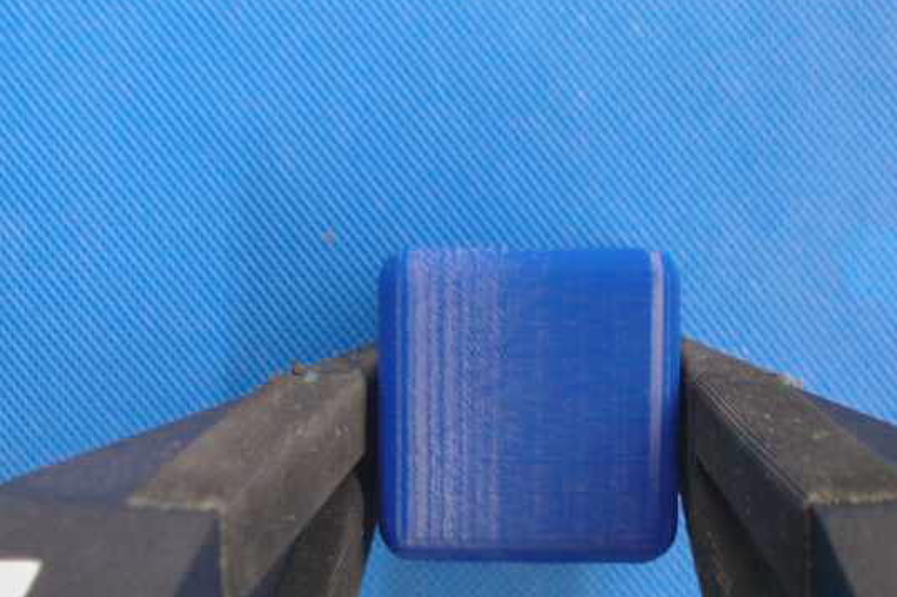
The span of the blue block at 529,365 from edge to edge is 3.8 centimeters.
